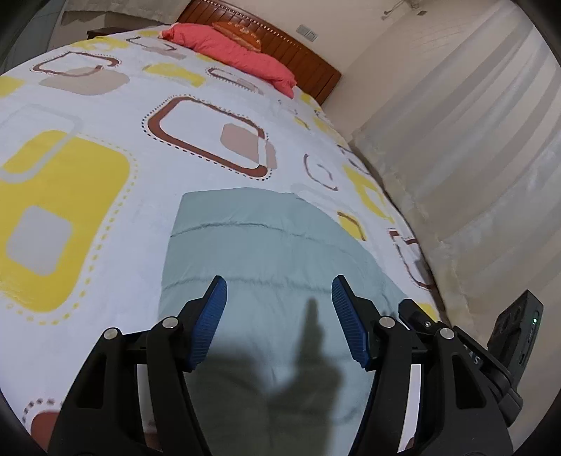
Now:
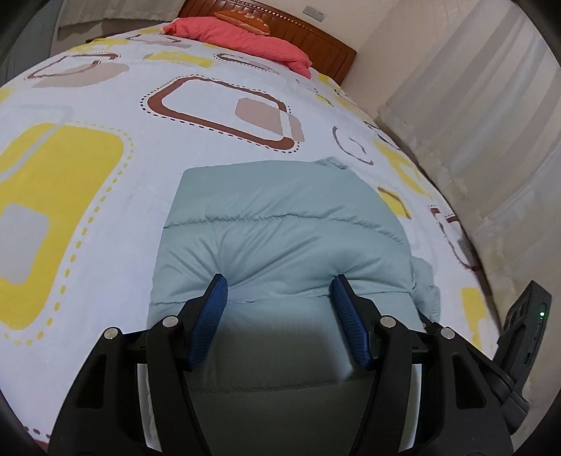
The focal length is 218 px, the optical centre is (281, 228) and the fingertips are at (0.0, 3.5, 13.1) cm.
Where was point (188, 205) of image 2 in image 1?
[189, 218]
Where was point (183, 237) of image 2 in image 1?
[187, 245]
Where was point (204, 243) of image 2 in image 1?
[205, 251]
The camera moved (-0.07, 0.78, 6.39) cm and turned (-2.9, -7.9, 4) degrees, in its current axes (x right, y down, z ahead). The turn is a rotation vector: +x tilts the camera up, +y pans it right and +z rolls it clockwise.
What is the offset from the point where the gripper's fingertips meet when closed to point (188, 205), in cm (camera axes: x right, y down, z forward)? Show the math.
In image 1: (189, 218)
Lens distortion: too large to triangulate
Depth by eye ~ 14.1 cm
Right of the camera ~ -6.5 cm
Down from the camera ~ -1.6 cm
Offset = (right, down, depth) - fingertips = (-6.5, -1.6, 14.1) - (0.0, 3.5, 13.1) = (-6.5, -5.1, 1.0) cm
Would the fingertips close on that exact spot? no
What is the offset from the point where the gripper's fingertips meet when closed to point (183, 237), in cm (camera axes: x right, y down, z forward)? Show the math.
In image 1: (187, 245)
Lens distortion: too large to triangulate
Depth by eye ~ 12.6 cm
Right of the camera ~ -6.1 cm
Down from the camera ~ 0.6 cm
Offset = (right, down, depth) - fingertips = (-6.1, 0.6, 12.6) - (0.0, 3.5, 13.1) = (-6.1, -2.9, -0.5) cm
Would the fingertips close on that exact spot? no
